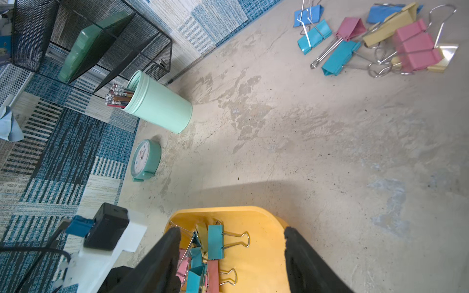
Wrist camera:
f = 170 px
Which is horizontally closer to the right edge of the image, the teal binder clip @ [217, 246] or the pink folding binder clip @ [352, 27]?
The pink folding binder clip

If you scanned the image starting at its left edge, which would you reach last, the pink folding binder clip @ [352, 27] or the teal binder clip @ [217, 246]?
The pink folding binder clip

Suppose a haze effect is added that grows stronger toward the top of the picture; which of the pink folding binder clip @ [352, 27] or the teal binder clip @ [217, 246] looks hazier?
The pink folding binder clip

